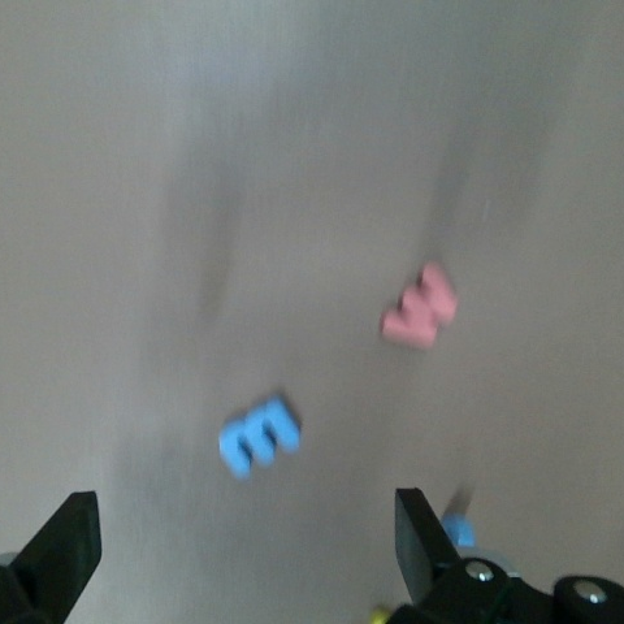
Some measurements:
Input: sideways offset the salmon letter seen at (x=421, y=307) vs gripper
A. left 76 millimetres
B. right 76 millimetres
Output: B. right 76 millimetres
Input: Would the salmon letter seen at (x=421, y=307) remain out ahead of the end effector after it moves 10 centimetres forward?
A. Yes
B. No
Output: B. No
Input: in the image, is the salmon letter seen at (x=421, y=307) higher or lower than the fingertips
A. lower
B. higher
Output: B. higher
